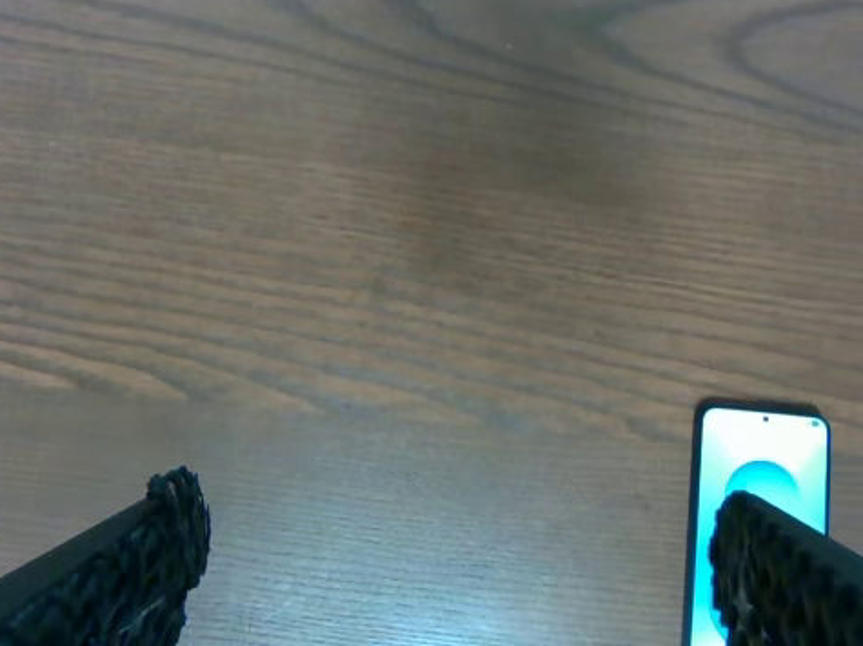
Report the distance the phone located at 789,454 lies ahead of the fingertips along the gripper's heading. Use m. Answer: Approx. 0.189 m.
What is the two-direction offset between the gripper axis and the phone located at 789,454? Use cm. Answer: The gripper should go 18.3 cm right and 13.8 cm down.
